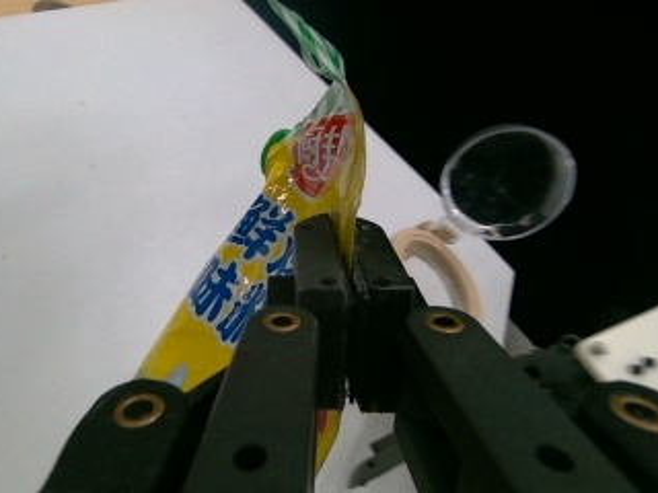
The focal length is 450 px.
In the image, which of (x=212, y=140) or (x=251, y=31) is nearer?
(x=212, y=140)

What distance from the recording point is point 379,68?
34.72 inches

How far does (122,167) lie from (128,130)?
38 millimetres

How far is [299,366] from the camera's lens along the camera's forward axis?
0.206 ft

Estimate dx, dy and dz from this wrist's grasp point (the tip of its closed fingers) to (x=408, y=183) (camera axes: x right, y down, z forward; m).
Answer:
(0.092, -0.081, 0.425)

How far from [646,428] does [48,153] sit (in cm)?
31.5

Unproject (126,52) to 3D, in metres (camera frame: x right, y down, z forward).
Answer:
(-0.172, -0.165, 0.361)

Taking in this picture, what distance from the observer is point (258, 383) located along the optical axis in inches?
2.34

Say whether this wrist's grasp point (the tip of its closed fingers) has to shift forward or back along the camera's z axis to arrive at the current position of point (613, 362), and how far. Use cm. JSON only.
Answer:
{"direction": "forward", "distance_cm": 7.1}

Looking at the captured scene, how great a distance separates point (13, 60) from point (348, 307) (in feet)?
1.09

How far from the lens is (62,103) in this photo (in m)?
0.29

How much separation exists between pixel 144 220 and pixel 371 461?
8.64 inches

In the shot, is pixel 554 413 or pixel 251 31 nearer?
pixel 554 413

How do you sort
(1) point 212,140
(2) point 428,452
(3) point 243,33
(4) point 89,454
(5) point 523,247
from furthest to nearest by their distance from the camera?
(5) point 523,247 → (3) point 243,33 → (1) point 212,140 → (2) point 428,452 → (4) point 89,454

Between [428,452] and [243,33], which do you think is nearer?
[428,452]

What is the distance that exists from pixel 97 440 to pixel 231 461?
17 mm

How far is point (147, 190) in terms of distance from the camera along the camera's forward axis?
303 millimetres

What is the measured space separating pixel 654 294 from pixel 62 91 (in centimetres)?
146.9

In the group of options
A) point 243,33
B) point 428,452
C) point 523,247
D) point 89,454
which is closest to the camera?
point 89,454

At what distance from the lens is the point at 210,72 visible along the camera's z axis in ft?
1.37

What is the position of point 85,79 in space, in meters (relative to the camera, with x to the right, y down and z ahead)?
(-0.184, -0.127, 0.319)

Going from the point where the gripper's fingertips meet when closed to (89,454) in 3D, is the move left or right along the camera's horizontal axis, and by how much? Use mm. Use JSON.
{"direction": "left", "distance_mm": 28}

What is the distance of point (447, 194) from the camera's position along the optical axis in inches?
12.33

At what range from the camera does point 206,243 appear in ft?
1.02

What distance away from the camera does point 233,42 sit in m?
0.47

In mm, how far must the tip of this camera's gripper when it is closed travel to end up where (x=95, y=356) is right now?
177

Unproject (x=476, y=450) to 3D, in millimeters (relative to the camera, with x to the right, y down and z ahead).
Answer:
(17, 24, 54)
